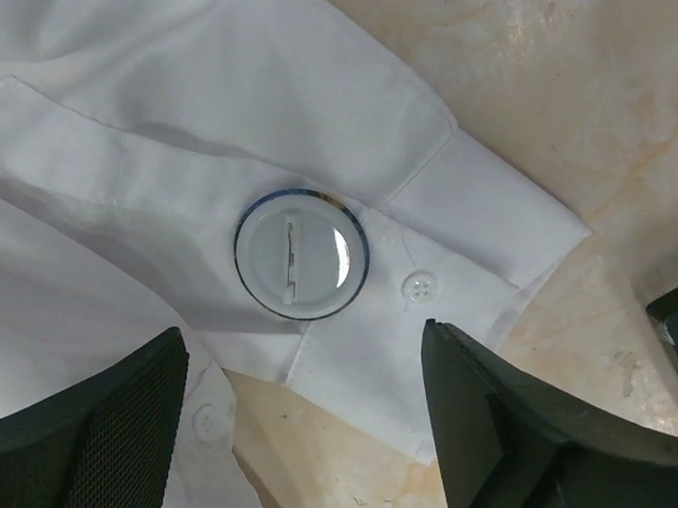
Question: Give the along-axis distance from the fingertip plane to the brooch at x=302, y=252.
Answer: approx. 31 mm

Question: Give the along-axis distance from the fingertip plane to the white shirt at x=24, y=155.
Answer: approx. 43 mm

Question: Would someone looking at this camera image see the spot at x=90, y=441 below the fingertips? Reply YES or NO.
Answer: YES

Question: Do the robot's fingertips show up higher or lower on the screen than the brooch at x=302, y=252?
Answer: lower

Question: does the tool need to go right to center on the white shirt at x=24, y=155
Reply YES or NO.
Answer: NO

